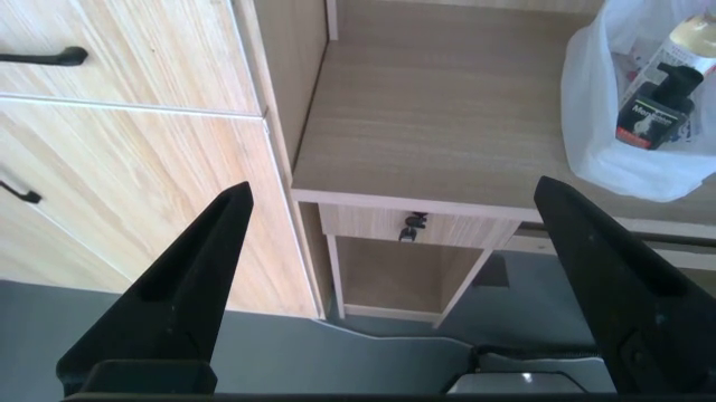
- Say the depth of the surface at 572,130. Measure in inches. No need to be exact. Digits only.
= 19
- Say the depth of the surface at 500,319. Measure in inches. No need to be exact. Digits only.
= 42
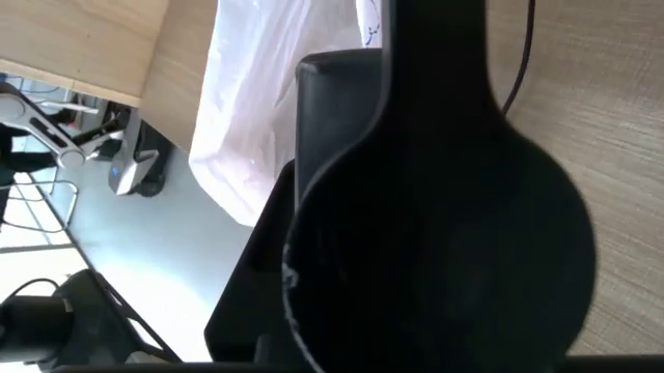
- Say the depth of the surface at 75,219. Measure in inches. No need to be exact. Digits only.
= 92
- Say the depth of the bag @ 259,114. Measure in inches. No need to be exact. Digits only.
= 17
